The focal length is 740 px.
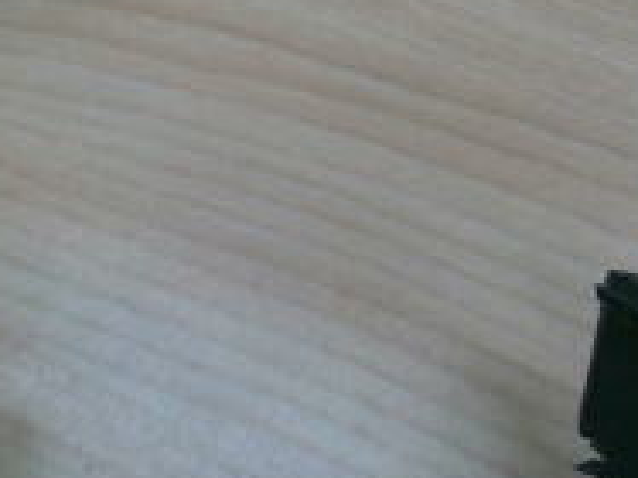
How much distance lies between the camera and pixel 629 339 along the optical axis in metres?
0.085

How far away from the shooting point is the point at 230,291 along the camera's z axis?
0.389ft

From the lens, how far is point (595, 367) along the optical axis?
9.1 centimetres

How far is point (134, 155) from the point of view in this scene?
13.0cm

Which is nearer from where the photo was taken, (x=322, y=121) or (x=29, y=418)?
(x=29, y=418)

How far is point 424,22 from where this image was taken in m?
0.153

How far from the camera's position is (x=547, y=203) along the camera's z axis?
5.26 inches

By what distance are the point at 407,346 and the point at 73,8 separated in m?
0.095

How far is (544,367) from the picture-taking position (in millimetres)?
118

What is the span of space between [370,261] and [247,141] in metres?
0.032

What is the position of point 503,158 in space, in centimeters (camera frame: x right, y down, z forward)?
(3.2, -1.4, 13.8)

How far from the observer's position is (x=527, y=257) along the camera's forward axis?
12.7 centimetres

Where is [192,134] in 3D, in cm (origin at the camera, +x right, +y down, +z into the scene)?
(-2.3, -1.9, 13.4)

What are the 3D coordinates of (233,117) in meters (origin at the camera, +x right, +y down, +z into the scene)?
(-0.016, -0.022, 0.136)

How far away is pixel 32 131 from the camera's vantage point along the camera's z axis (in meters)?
0.131

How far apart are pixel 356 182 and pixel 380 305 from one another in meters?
0.024

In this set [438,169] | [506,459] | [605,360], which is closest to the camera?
[605,360]

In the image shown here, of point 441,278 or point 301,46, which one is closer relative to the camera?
point 441,278

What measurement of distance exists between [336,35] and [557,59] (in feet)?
0.139

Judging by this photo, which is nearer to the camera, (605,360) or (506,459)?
(605,360)

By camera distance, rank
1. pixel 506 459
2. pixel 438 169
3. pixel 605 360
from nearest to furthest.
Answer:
pixel 605 360, pixel 506 459, pixel 438 169

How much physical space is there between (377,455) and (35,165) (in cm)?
7.6

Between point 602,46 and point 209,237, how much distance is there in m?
0.087
